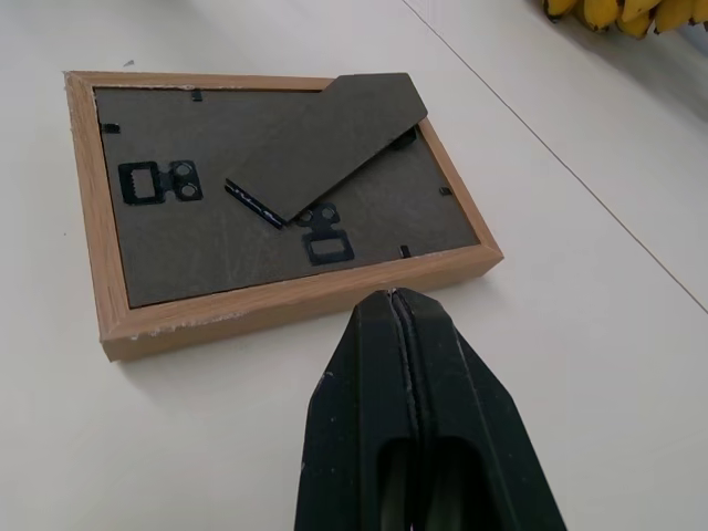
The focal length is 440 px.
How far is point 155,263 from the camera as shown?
14.9 centimetres

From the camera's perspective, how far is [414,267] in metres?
0.190

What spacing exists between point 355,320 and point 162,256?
98mm

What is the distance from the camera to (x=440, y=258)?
7.77 inches

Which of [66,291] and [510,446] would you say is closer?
[510,446]

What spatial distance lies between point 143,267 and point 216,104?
86mm

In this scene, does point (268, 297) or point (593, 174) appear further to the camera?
point (593, 174)

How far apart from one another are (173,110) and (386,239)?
0.106 metres

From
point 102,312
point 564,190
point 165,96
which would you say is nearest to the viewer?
point 102,312

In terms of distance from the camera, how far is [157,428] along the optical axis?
0.463 ft

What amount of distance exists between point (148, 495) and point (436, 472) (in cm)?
11.2

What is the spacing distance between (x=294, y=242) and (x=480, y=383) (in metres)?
0.117

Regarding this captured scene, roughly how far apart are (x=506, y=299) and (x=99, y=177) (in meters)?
0.190

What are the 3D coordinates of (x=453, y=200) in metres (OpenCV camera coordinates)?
(0.052, -0.032, 0.219)

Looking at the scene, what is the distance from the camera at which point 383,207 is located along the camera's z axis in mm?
200

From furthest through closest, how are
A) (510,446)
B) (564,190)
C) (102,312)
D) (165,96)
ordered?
(564,190) → (165,96) → (102,312) → (510,446)

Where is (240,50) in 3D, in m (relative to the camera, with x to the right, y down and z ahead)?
(-0.062, -0.121, 0.244)

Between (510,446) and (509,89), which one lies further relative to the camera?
(509,89)

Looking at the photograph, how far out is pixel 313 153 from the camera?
7.70 inches

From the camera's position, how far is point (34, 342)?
0.140 m

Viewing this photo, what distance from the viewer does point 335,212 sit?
0.617 ft

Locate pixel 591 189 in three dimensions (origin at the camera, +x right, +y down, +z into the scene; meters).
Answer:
(0.167, -0.052, 0.299)

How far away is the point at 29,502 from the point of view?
0.401 feet
